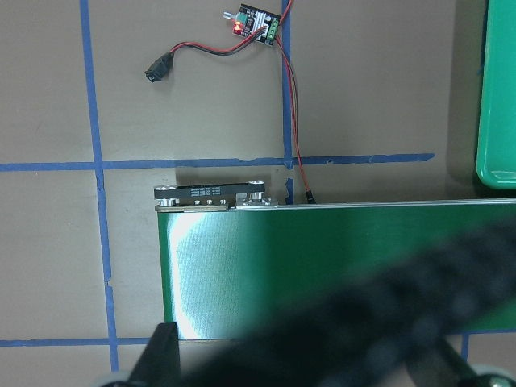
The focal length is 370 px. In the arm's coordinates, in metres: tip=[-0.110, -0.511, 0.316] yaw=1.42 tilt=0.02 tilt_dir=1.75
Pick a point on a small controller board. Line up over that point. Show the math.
Small controller board: at (250, 19)
Where the gripper would land: (268, 222)
Gap right in the image ≈ -0.015 m
Gap up in the image ≈ 0.234 m
Image right, in the arm's axes = (cos(yaw), sin(yaw)) = (cos(1.42), sin(1.42)) = (0.150, 0.989)
Image up, in the arm's axes = (-sin(yaw), cos(yaw)) = (-0.989, 0.150)
Move = gap right · image right + gap up · image up = -0.015 · (0.150, 0.989) + 0.234 · (-0.989, 0.150) = (-0.234, 0.020) m
New position = tip + move = (-0.110, -0.511) + (-0.234, 0.020) = (-0.344, -0.491) m
Length of the move = √((-0.234)² + 0.020²) = 0.235 m
Lined up already (within 0.02 m)? 0.235 ≥ 0.02, so no
